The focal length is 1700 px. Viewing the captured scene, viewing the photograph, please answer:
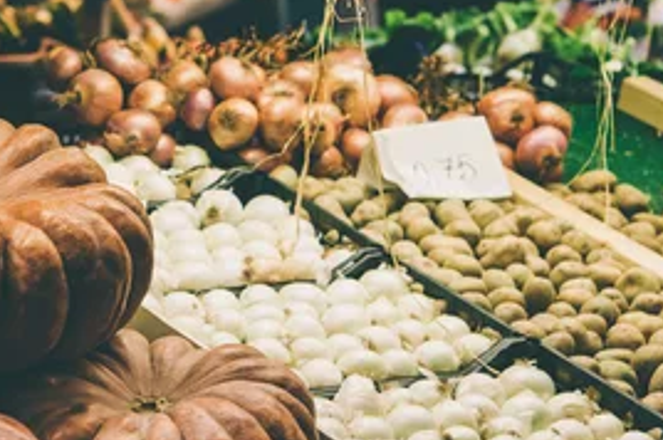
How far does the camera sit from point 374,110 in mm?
5128

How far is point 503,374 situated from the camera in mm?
3868

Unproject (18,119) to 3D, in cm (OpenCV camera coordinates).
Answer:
(-99, -31, 530)

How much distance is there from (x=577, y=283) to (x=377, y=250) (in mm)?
510

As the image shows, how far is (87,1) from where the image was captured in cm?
811

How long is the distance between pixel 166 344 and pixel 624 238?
184cm

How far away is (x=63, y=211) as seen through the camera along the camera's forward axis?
298 centimetres

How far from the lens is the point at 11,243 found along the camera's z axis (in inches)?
114

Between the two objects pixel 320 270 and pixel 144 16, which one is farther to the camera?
pixel 144 16

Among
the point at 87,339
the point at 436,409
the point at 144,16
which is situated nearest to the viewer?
the point at 87,339

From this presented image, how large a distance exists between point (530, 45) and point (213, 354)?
3168mm

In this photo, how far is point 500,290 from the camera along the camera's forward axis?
167 inches

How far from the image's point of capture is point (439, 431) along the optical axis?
3.54m

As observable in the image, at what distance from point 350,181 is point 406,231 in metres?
0.28

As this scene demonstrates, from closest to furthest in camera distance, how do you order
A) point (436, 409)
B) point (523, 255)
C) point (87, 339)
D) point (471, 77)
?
point (87, 339)
point (436, 409)
point (523, 255)
point (471, 77)

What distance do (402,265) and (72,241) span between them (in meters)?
1.50

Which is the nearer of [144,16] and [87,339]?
[87,339]

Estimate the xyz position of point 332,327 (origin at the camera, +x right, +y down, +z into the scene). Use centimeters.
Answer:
(0, 24, 389)

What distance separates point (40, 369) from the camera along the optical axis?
3.09 m

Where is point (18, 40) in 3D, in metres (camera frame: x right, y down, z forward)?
(-1.36, -0.78, 7.30)

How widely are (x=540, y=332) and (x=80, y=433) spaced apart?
57.5 inches

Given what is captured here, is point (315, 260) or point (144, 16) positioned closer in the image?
point (315, 260)

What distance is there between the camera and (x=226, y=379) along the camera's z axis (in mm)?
3176
